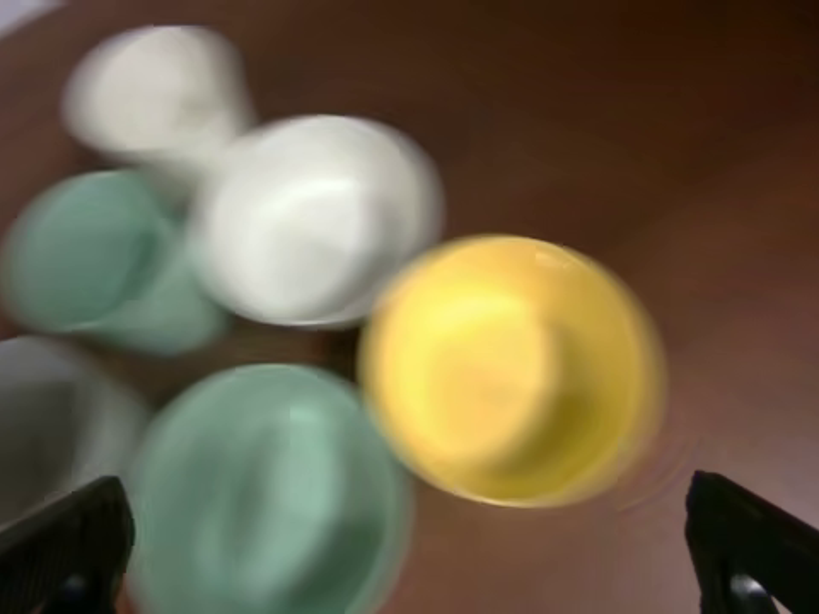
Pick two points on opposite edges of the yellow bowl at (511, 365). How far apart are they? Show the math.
Real size ≈ 15.6 cm
Edges: (360, 341), (663, 401)
Size in pixels = √((663 - 360)² + (401 - 341)²) = 309 px
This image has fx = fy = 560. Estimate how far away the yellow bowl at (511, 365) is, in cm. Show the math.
Distance from the camera = focal length · real size / size in pixels = 560 · 15.6 / 309 = 28.3 cm
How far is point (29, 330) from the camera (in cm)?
33.0
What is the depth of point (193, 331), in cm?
28.7
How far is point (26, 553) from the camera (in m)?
0.070
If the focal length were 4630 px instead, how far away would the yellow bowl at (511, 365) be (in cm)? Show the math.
Distance from the camera = focal length · real size / size in pixels = 4630 · 15.6 / 309 = 233.7 cm
